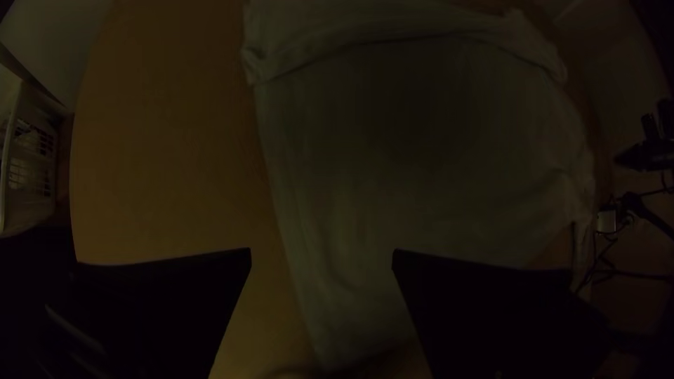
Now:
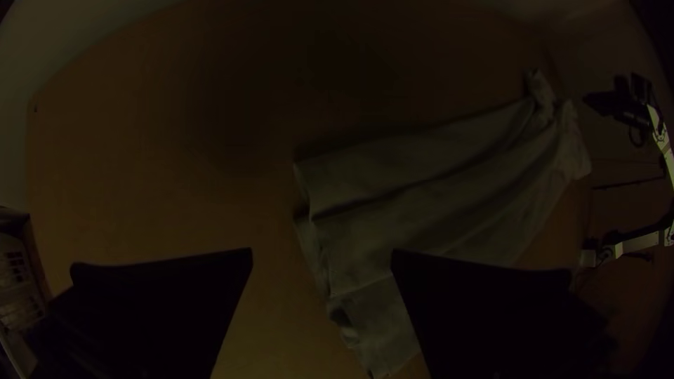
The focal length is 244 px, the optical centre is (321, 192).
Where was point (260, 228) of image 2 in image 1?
[228, 21]
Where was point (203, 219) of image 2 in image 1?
[201, 20]
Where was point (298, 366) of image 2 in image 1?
[210, 104]
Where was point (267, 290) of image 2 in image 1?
[216, 48]
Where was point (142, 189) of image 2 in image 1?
[176, 13]
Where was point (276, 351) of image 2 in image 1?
[202, 88]
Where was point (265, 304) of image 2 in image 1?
[211, 55]
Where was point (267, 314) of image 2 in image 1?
[210, 61]
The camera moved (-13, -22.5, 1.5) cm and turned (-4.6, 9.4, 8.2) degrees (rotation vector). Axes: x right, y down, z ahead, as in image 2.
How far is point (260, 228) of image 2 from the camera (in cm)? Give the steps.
Same point in image 1: (228, 21)
Lens distortion: too large to triangulate
Depth by eye ≈ 16.6 cm
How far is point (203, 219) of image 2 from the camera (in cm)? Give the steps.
Same point in image 1: (201, 20)
Lens distortion: too large to triangulate
Depth by eye ≈ 15.6 cm
